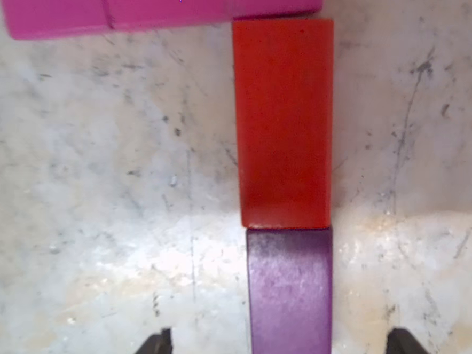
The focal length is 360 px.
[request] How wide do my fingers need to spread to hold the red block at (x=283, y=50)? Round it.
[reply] 1 in
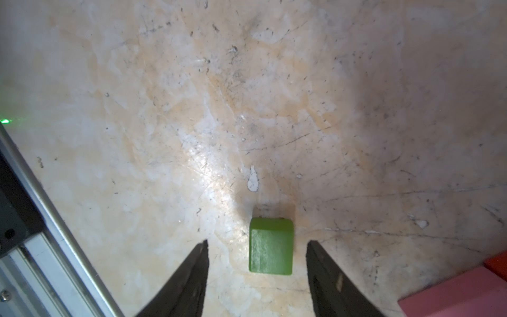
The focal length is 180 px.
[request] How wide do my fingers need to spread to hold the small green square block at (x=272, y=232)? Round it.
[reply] 1 in
